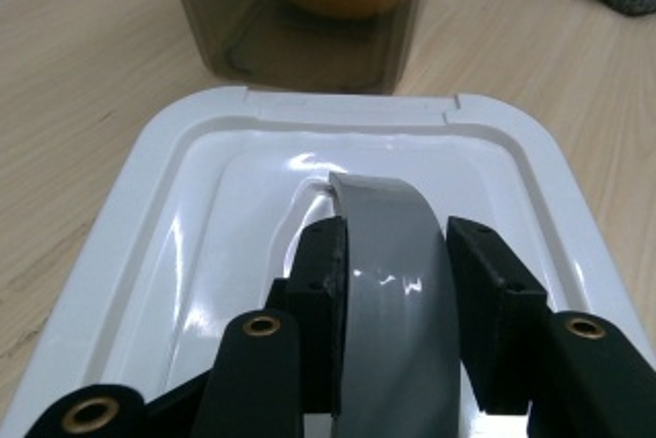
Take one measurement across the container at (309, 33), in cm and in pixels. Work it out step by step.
True span ≈ 12.2 cm
Edges: (194, 35), (410, 35)
Apparent span = 410 - 194 = 216 px
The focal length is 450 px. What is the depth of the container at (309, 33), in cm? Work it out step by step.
Distance from the camera = focal length × true span / apparent span = 450 × 12.2 / 216 = 25.4 cm
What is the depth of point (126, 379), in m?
0.158
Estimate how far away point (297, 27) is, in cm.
23.6
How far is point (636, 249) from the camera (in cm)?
20.8
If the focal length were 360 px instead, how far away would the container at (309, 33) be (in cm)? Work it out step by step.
Distance from the camera = focal length × true span / apparent span = 360 × 12.2 / 216 = 20.3 cm
